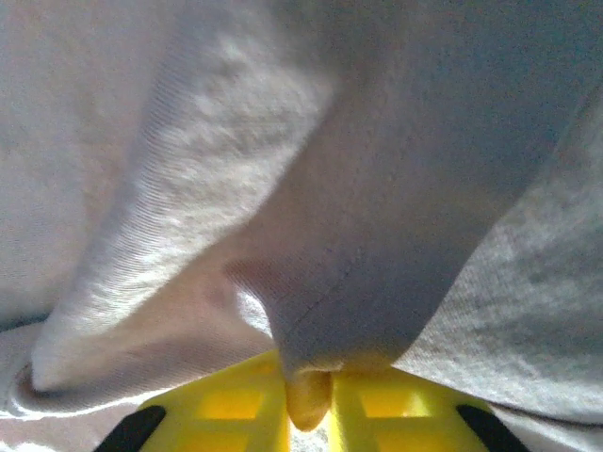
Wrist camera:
- How far is the spot at pixel x=37, y=304 from me, looking through this camera?
- 14.0 centimetres.
- how far away is the spot at pixel x=65, y=370 from the camera in this shot
- Maybe 11.6 centimetres.
- What's the z-distance of the spot at pixel x=386, y=115 from the camera?
- About 6.7 centimetres.
- Figure out whether the spot at pixel x=241, y=111 or the spot at pixel x=203, y=357 is nearer the camera.
- I'd say the spot at pixel x=241, y=111.
- Distance of the spot at pixel x=561, y=289 from camera < 20 centimetres? Write 1 for yes and 0 for no.
- 1
- What's the distance from my viewpoint to the spot at pixel x=134, y=177?
- The depth is 8.6 centimetres.
- Estimate the true distance between the spot at pixel x=241, y=111 and the spot at pixel x=561, y=289.
- My estimate is 7.3 centimetres.
